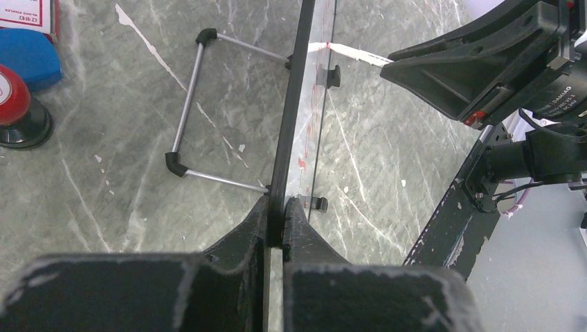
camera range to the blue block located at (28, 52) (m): 0.219
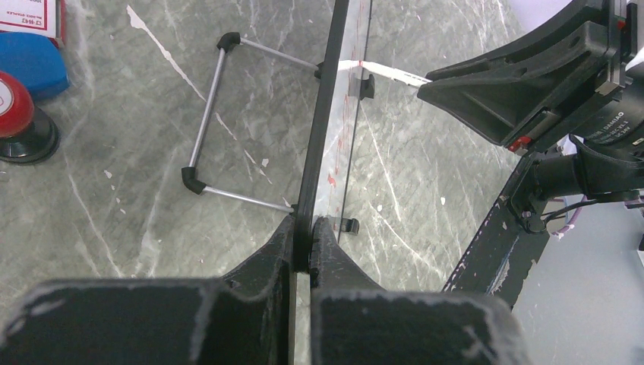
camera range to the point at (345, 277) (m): 0.082
